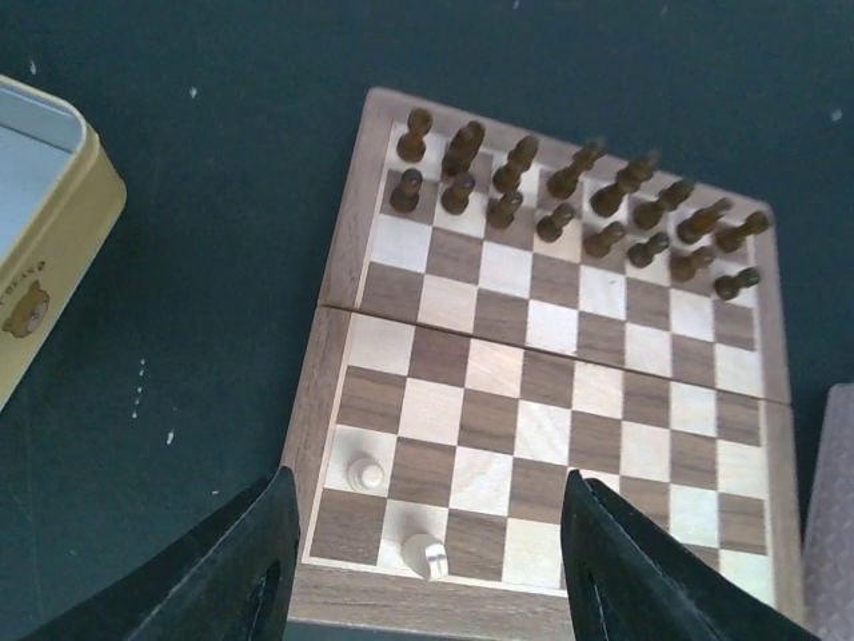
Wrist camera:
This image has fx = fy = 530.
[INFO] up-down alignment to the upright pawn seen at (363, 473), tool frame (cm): 9 down
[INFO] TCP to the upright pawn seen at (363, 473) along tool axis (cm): 12
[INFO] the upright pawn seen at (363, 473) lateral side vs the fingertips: left
